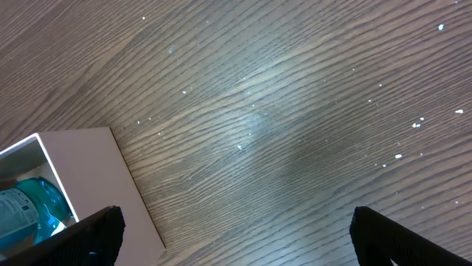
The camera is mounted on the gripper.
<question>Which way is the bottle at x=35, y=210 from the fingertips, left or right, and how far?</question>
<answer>Left by 26.1 centimeters</answer>
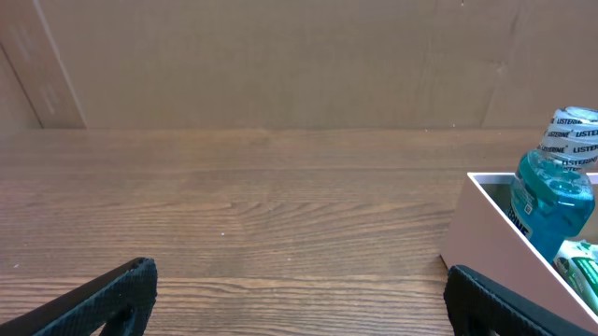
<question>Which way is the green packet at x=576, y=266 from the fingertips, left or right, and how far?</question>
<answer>Right by 25.4 centimeters</answer>
